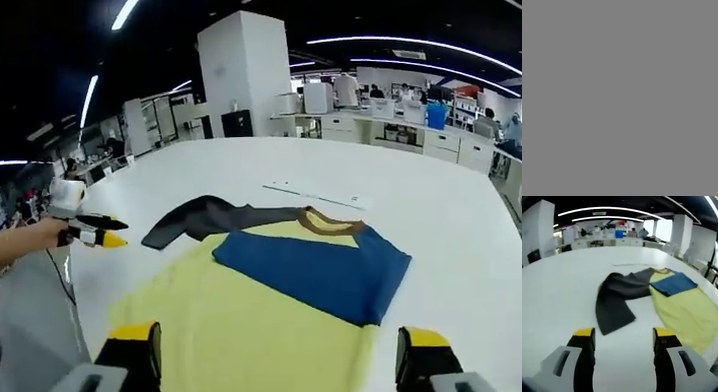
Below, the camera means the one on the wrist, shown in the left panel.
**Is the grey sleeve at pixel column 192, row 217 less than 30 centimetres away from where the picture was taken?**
No

